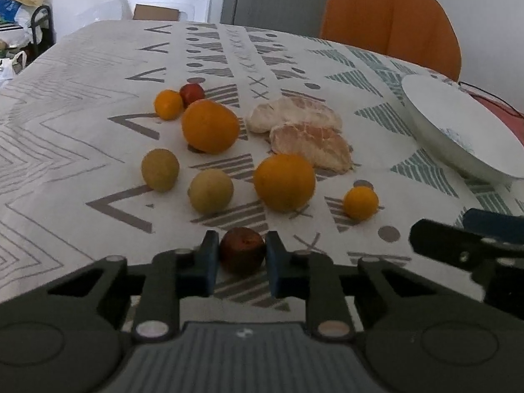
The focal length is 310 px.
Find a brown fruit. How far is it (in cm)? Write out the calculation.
Pixel: (243, 247)
Edge pixels: (242, 227), (242, 275)
Size in pixels = 275 - 227 = 48 px
Real size: about 2.3 cm
Distance = focal length * real size / size in pixels = 310 * 2.3 / 48 = 14.9 cm
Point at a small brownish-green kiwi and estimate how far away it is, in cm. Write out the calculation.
Pixel: (160, 166)
Edge pixels: (151, 188), (168, 150)
Size in pixels = sqrt((168 - 151)^2 + (188 - 150)^2) = 42 px
Real size: about 2.7 cm
Distance = focal length * real size / size in pixels = 310 * 2.7 / 42 = 19.9 cm
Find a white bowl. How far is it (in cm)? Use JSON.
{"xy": [463, 132], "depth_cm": 33.8}
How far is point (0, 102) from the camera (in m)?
0.237
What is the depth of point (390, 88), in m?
0.393
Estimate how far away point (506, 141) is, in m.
0.308
